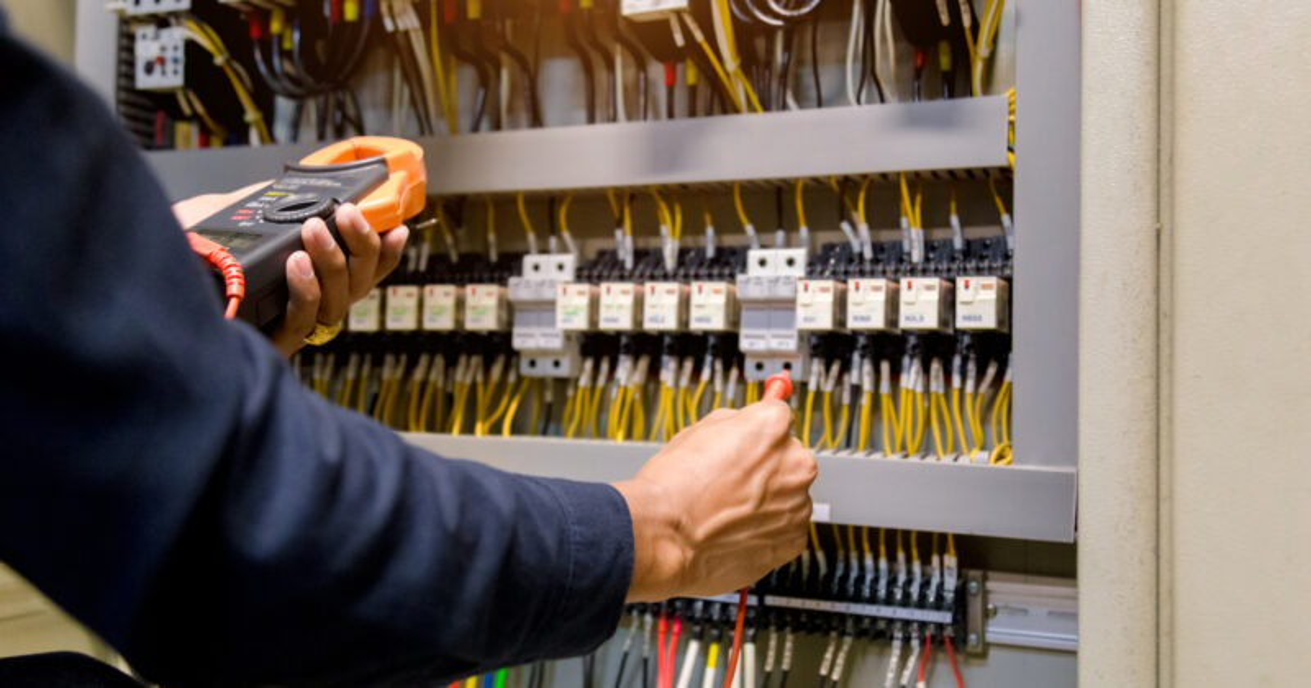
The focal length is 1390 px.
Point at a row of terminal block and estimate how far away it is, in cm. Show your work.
Location: (697, 307)
Opposite edges: (353, 316), (1007, 302)
Span in the image = sqrt((1007 - 353)^2 + (316 - 302)^2) = 654 px
True span: about 54.0 cm
Depth = focal length * true span / span in the image = 1390 * 54.0 / 654 = 114.8 cm
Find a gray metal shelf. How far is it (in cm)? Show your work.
Location: (664, 149)
Opposite edges: (159, 176), (1005, 136)
Span in the image = sqrt((1005 - 159)^2 + (176 - 136)^2) = 847 px
True span: about 66.9 cm
Depth = focal length * true span / span in the image = 1390 * 66.9 / 847 = 109.8 cm
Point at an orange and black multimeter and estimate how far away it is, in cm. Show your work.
Location: (307, 199)
Opposite edges: (223, 269), (418, 146)
Span in the image = sqrt((418 - 223)^2 + (269 - 146)^2) = 231 px
True span: about 15.9 cm
Depth = focal length * true span / span in the image = 1390 * 15.9 / 231 = 95.7 cm
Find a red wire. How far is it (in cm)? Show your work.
Location: (223, 269)
Opposite edges: (192, 231), (240, 307)
Span in the image = sqrt((240 - 192)^2 + (307 - 231)^2) = 90 px
True span: about 5.3 cm
Depth = focal length * true span / span in the image = 1390 * 5.3 / 90 = 81.9 cm
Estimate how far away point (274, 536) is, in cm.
55.5
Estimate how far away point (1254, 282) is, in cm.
77.7
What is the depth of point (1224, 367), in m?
0.78
